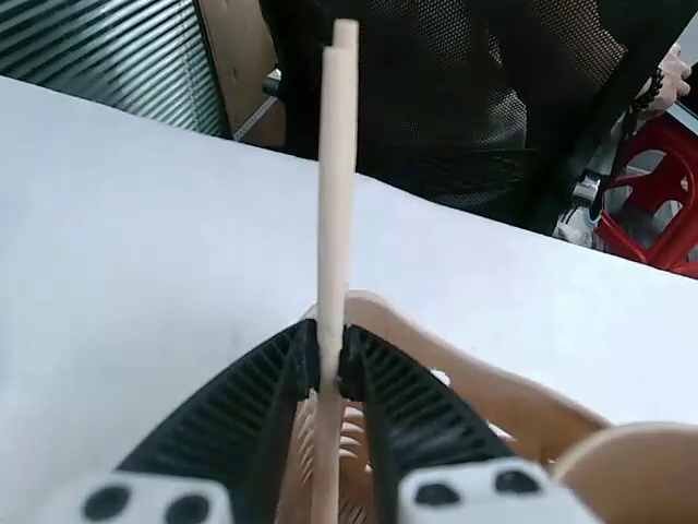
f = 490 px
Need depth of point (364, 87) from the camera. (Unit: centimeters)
59.9
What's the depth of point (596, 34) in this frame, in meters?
0.471
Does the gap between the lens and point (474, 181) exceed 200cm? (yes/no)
no
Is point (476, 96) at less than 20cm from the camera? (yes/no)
no
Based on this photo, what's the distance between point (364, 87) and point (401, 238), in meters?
0.293
